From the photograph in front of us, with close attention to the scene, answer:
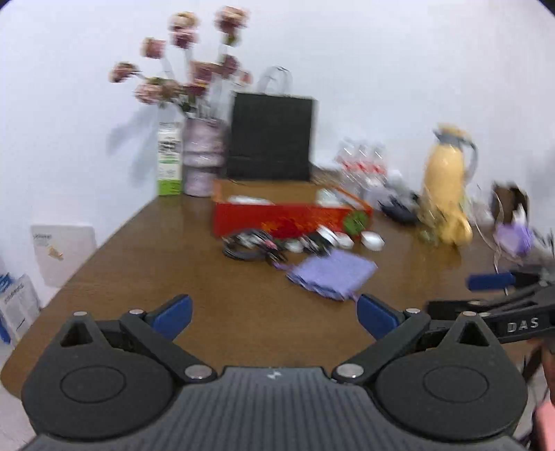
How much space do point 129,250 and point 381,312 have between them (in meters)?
0.42

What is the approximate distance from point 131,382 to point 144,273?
0.34 m

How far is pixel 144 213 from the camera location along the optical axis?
592 mm

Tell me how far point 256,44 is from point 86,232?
97.1 centimetres

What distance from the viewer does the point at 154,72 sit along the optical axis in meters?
0.70

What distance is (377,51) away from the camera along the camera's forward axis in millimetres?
738

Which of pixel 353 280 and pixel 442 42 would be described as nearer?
pixel 353 280

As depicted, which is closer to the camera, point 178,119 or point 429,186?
point 429,186

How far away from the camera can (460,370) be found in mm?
48

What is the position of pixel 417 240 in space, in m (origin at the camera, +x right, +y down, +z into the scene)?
(0.344, 0.022, 0.560)

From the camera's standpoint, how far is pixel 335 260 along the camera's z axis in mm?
425

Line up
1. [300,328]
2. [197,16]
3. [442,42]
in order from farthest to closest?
[442,42], [197,16], [300,328]

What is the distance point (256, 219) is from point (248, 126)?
0.37 m

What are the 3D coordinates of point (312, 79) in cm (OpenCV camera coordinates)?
(12.7, -52.1, 77.0)

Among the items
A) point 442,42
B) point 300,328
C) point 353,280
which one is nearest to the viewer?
point 300,328

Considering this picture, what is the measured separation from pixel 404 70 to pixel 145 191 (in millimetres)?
1084

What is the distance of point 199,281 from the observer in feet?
1.12

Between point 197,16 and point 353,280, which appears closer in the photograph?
point 353,280

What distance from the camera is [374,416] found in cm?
4.2

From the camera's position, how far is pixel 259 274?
377mm

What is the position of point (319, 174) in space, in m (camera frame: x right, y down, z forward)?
(0.139, -0.180, 0.791)

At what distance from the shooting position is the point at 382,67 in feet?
2.51

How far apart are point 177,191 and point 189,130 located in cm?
19.7
